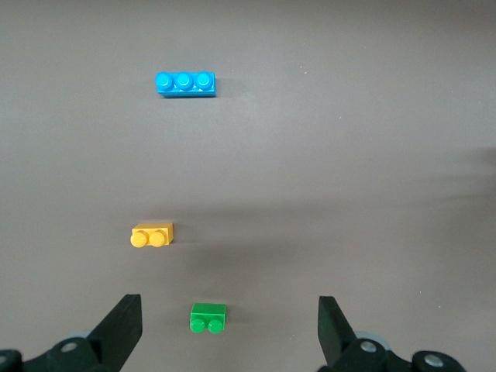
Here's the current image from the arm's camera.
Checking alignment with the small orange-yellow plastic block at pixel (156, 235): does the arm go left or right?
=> The small orange-yellow plastic block at pixel (156, 235)? left.
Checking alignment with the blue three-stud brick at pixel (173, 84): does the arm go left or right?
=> The blue three-stud brick at pixel (173, 84)? left.
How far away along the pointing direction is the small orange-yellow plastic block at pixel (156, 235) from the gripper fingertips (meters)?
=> Around 0.342 meters forward.
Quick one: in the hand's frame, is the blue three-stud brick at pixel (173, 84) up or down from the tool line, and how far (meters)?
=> In gripper coordinates, the vertical correction needed to align with the blue three-stud brick at pixel (173, 84) is 0.203 meters up.
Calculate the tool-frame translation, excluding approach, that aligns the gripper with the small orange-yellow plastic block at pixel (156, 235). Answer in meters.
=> It's 0.150 meters left and 0.047 meters down in the gripper's frame.
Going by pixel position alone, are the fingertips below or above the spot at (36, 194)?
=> In the picture, the fingertips are below the spot at (36, 194).
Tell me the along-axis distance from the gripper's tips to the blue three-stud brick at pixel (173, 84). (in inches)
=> Something like 13.5 inches.
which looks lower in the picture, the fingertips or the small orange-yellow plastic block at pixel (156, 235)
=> The fingertips are lower in the picture.
